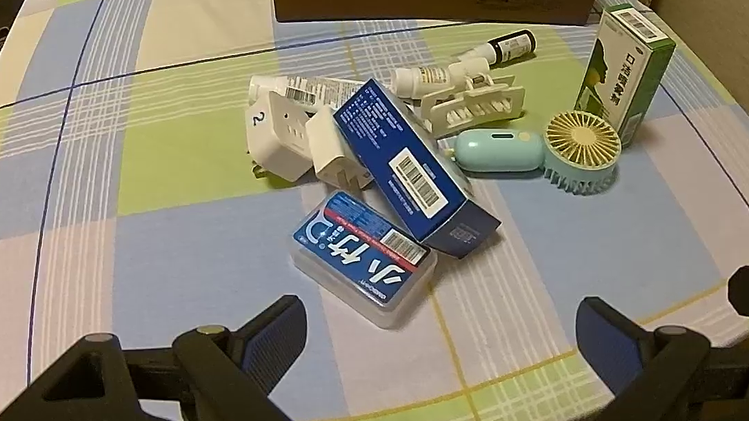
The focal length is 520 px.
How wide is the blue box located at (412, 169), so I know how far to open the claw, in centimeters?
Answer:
Probably around 4.4 cm.
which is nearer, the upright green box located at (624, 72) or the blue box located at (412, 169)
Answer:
The blue box is closer to the camera.
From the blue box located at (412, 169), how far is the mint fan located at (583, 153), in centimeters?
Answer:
My estimate is 14.3 cm.
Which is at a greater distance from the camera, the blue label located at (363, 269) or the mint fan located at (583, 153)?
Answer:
The mint fan.
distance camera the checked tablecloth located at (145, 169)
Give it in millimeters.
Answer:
371 mm, roughly.
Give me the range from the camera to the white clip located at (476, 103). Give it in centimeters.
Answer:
Roughly 41.7 cm.
